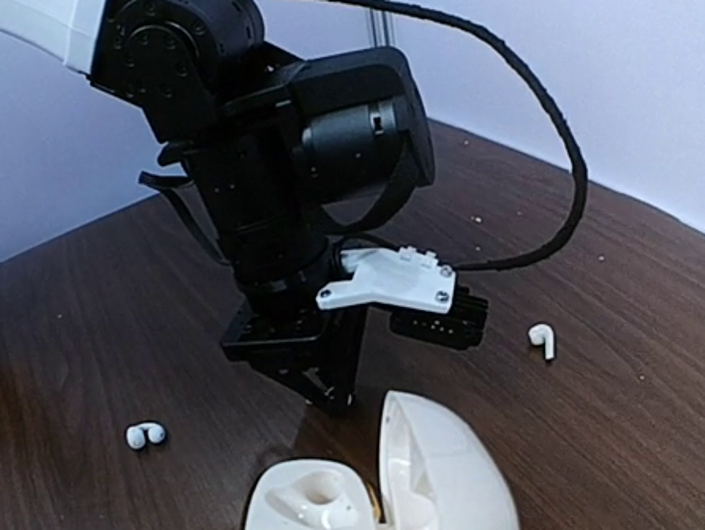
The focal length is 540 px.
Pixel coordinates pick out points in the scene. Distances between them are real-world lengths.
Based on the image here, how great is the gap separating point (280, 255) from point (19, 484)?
0.884 ft

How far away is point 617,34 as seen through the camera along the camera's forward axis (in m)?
0.52

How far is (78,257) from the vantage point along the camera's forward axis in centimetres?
59.3

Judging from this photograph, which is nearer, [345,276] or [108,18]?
[108,18]

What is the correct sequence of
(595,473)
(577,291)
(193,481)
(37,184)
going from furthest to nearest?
1. (37,184)
2. (577,291)
3. (193,481)
4. (595,473)

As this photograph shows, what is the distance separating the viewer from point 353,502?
0.08 meters

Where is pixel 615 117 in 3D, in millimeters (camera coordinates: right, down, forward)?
(314, -174, 571)

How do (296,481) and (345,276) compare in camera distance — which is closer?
(296,481)

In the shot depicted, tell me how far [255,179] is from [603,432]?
27.4 centimetres

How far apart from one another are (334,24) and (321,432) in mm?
694

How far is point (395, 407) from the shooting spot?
0.297ft

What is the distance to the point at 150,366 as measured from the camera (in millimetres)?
422

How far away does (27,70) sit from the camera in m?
0.59

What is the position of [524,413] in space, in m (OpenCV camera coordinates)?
(0.119, 0.101, 0.348)

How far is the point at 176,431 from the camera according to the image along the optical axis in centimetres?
36.2

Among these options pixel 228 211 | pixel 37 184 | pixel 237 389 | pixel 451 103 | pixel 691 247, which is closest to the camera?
pixel 228 211

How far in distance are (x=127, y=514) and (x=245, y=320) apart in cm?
15.6

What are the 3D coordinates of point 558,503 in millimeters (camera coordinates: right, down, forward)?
(127, 141, 286)

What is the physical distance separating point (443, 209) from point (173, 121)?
39.8 cm

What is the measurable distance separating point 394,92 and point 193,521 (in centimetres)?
27.4

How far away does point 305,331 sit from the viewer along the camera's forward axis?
28.9cm

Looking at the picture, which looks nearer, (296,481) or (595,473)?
(296,481)

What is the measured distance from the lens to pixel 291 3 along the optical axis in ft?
2.52
